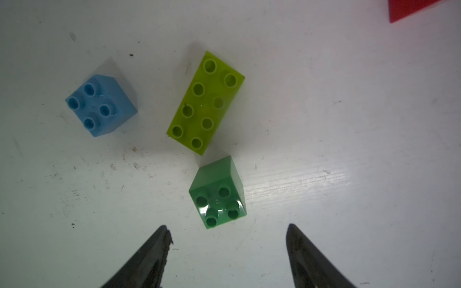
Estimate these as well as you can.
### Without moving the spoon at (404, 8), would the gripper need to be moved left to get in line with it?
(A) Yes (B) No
B

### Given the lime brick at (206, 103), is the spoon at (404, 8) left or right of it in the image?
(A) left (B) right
B

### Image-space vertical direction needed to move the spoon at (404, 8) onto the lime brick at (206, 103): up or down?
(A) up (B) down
B

